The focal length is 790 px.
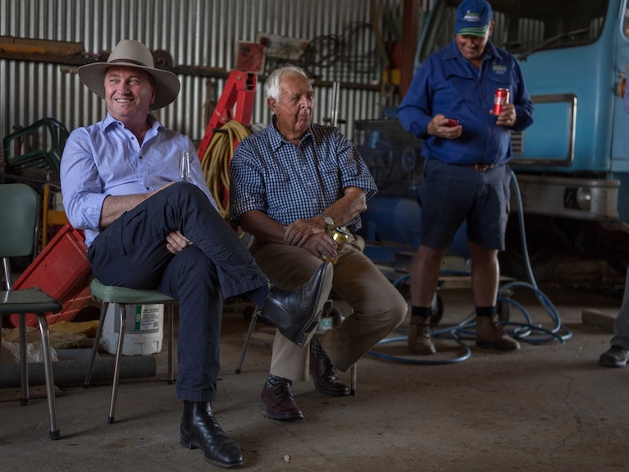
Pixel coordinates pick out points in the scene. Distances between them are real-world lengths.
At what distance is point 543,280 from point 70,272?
420 centimetres

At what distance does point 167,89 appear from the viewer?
307 centimetres

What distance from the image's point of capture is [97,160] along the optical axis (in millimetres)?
2772

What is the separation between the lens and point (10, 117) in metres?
6.77

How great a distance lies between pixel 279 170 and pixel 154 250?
2.25ft

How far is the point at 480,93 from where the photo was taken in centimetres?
384

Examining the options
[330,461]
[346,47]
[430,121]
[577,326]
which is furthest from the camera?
[346,47]

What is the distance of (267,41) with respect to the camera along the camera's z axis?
773cm

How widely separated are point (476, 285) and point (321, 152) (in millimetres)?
1331

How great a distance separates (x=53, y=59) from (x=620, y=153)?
15.3 ft

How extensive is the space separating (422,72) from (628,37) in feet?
5.54

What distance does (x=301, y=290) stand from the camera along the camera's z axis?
2445mm

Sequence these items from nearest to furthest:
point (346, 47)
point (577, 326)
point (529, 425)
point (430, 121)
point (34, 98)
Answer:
1. point (529, 425)
2. point (430, 121)
3. point (577, 326)
4. point (34, 98)
5. point (346, 47)

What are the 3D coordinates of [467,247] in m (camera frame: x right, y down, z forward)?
(1.00, 0.07, 5.15)

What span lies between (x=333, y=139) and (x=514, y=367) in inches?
56.4

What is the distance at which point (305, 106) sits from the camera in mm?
3006

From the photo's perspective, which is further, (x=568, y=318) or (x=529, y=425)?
(x=568, y=318)

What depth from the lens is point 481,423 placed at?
282 cm

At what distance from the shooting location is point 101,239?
2.59 m

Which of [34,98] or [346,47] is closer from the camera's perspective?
[34,98]

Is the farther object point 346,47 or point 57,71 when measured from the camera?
point 346,47

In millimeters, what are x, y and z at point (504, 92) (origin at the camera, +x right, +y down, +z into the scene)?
(898, -678, 3724)

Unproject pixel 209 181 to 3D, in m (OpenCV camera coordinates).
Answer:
(-0.57, -0.30, 4.24)
